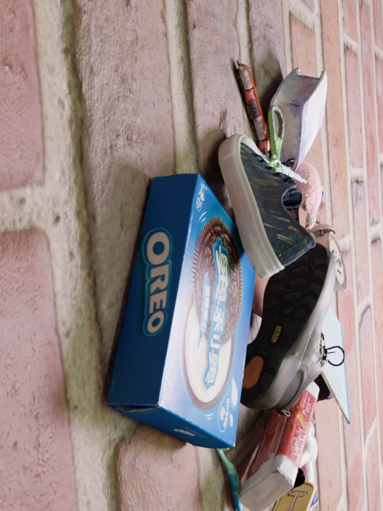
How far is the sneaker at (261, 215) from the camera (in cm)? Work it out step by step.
Edge pixels: (238, 134), (279, 272)
Physical span parallel to the image plane ≈ 17.1 cm
Span in the image = √((279 - 238)² + (272 - 134)²) = 144 px
Focal length ≈ 670 px
Distance from the camera = focal length · physical span / span in the image = 670 · 17.1 / 144 = 79.6 cm
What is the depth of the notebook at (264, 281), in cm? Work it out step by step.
Edge pixels: (290, 211), (253, 313)
Physical span parallel to the image plane ≈ 15.6 cm
Span in the image = √((290 - 253)² + (313 - 211)²) = 109 px
Distance from the camera = focal length · physical span / span in the image = 670 · 15.6 / 109 = 95.9 cm
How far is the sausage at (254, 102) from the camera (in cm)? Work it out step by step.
Edge pixels: (238, 61), (268, 154)
Physical span parallel to the image plane ≈ 13.9 cm
Span in the image = √((268 - 238)² + (154 - 61)²) = 98 px
Distance from the camera = focal length · physical span / span in the image = 670 · 13.9 / 98 = 95.0 cm
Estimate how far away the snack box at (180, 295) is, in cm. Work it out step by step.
Edge pixels: (201, 175), (170, 434)
Physical span parallel to the image plane ≈ 27.2 cm
Span in the image = √((201 - 170)² + (434 - 175)²) = 261 px
Distance from the camera = focal length · physical span / span in the image = 670 · 27.2 / 261 = 69.8 cm
